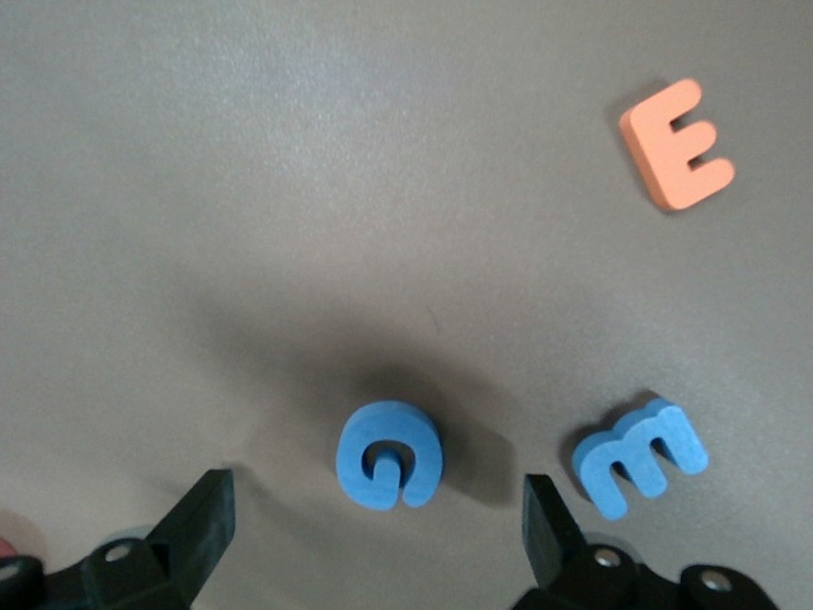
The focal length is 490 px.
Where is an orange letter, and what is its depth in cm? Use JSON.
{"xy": [662, 151], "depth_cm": 13.4}
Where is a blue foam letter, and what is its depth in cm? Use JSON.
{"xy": [390, 420], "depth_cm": 14.3}
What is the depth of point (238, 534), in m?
0.15
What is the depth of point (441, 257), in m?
0.14
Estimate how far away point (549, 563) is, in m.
0.12
